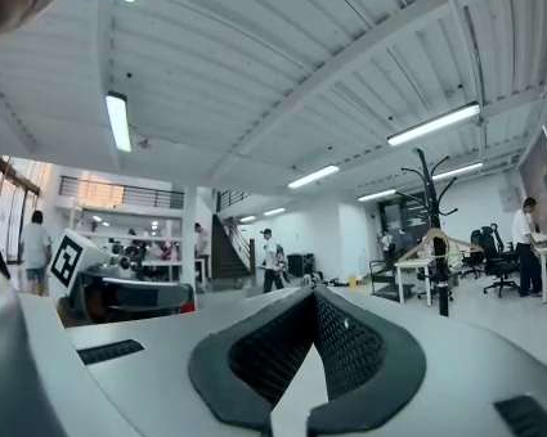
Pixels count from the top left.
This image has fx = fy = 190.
Estimate the true distance between point (415,265) and the coat rack at (436,234).
Answer:
About 2.44 m.
Estimate the camera's range to point (173,55).
Answer:
About 1.36 m.
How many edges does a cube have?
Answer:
A cube has twelve edges.
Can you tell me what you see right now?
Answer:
I see a large white room with several people, desks and office chairs, a black coat rack and a staircase, with my gripper in the foreground.
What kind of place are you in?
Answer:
An open indoor workspace
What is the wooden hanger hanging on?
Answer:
The wooden hanger is hanging on the black coat rack.
How much distance lies between point (438,95) and point (276,93), point to point?
Answer:
About 2.00 m.
